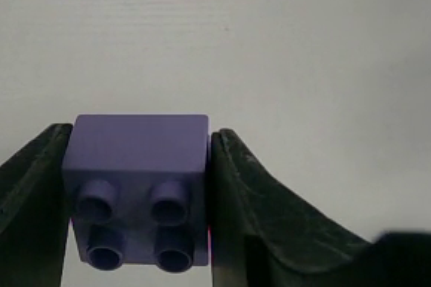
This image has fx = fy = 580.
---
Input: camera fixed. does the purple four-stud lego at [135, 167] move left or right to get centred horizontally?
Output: Right.
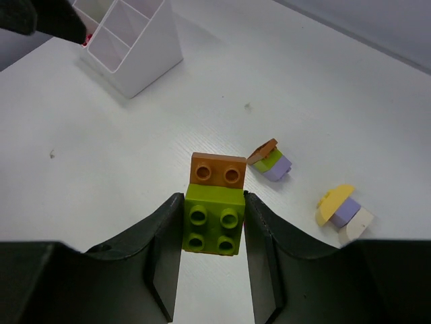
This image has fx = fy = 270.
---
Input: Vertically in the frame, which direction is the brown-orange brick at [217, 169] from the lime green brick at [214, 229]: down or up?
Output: Up.
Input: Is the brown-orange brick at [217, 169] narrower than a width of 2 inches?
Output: Yes.
